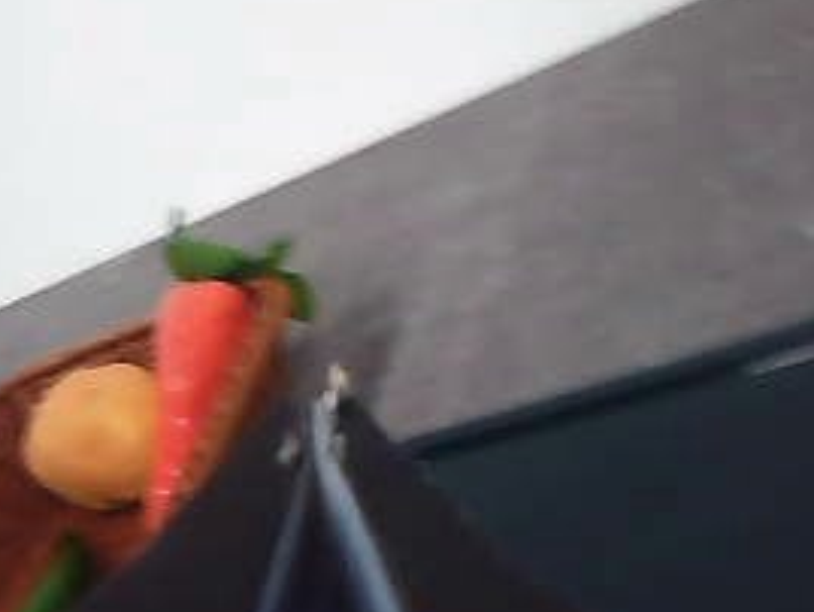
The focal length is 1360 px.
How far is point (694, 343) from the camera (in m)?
0.498
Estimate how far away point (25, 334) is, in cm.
91.6
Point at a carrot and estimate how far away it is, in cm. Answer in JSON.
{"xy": [207, 307], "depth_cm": 58.3}
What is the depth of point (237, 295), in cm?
58.7
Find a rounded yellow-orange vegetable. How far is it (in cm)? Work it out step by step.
Location: (92, 428)
Edge pixels: (89, 368), (89, 507)
Span in pixels = 507 - 368 = 139 px
Actual span ≈ 6.1 cm
Depth = focal length × actual span / span in pixels = 1360 × 6.1 / 139 = 59.7 cm
